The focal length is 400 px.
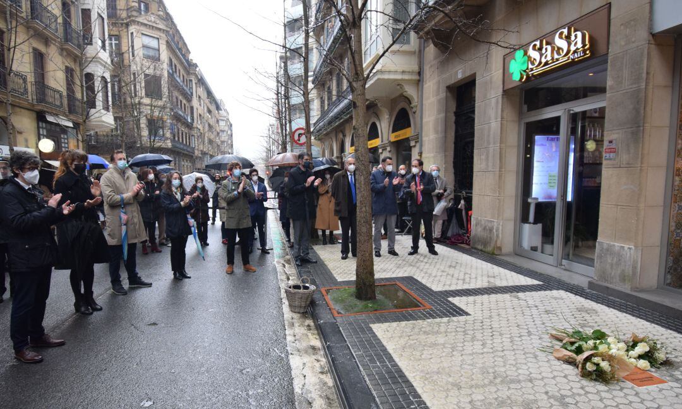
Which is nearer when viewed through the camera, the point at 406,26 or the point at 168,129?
the point at 406,26

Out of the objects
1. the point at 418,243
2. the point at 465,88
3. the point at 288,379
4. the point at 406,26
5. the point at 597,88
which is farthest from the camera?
the point at 465,88

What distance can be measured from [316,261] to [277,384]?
4.29 m

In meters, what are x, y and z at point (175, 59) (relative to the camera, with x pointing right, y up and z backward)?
(-21.38, 18.80, -51.41)

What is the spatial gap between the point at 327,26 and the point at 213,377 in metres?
25.8

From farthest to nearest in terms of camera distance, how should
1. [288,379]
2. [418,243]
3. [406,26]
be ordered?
[418,243], [406,26], [288,379]

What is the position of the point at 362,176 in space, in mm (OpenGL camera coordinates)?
(268, 352, -5027)

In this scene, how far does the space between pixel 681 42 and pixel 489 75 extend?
3691mm

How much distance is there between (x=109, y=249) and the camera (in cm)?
548

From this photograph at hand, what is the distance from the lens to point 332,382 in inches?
133

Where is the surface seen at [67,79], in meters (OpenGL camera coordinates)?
(-15.53, 7.07, -22.58)

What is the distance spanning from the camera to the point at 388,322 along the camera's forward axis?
175 inches

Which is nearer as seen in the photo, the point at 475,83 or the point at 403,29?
the point at 403,29

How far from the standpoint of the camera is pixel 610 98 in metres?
5.45

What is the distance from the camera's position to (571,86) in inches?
264

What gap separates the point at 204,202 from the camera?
33.2 ft

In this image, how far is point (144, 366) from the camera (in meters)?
3.58

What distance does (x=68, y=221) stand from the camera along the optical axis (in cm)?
477

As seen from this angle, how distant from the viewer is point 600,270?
5.59m

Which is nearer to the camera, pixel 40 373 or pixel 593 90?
pixel 40 373

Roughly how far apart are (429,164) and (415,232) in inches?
163

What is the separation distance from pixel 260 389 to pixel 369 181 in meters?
2.79

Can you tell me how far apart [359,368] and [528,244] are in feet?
18.8
